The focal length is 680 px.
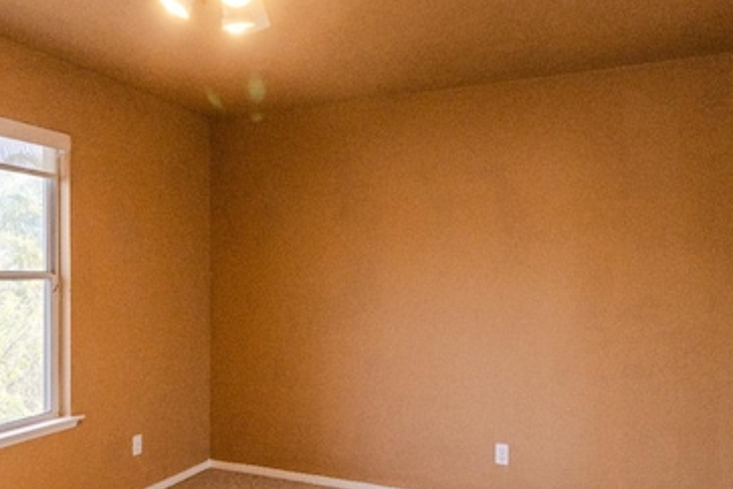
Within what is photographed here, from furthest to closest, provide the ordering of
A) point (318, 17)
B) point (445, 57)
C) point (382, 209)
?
point (382, 209) → point (445, 57) → point (318, 17)

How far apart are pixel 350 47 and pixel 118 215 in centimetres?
159

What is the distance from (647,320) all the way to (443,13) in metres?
1.93

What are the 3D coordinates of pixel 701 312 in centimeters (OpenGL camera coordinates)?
(165, -35, -369)

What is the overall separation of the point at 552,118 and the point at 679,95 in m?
0.60

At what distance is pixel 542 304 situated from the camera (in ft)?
13.0

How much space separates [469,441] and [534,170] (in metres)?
1.59

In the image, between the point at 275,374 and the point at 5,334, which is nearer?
the point at 5,334

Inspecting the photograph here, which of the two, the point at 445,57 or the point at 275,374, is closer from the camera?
the point at 445,57

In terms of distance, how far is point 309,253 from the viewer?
442 cm

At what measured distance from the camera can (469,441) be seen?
159 inches

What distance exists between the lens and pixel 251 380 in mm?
4538

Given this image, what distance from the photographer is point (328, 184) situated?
4.39 m

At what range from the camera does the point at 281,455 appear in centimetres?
445

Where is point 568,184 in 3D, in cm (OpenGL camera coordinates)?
(107, 31, -393)

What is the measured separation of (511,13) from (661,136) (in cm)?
123

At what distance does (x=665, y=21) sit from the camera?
322cm

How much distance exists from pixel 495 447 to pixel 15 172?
9.86 feet

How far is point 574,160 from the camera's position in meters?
3.92

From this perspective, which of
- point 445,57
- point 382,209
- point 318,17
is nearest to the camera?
point 318,17

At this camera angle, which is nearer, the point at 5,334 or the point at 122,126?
the point at 5,334

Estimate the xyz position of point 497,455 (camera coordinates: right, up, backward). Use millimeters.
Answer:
(735, -1216, -3988)

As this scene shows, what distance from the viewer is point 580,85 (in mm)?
3925
